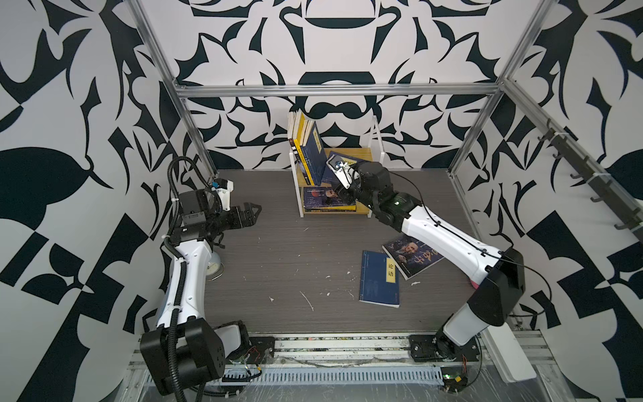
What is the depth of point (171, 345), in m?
0.369
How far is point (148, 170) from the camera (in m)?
0.836
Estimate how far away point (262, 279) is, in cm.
89.6
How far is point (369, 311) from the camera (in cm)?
84.7
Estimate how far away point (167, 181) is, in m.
0.586
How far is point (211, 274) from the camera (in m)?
0.875
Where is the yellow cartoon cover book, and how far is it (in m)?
(302, 154), 0.793 m
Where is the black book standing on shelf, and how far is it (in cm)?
(293, 147), 77.2 cm
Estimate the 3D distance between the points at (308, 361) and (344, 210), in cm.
53.2
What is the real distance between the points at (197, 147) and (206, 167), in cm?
12.7
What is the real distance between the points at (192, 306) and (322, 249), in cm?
57.9
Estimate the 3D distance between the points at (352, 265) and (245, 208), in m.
0.447
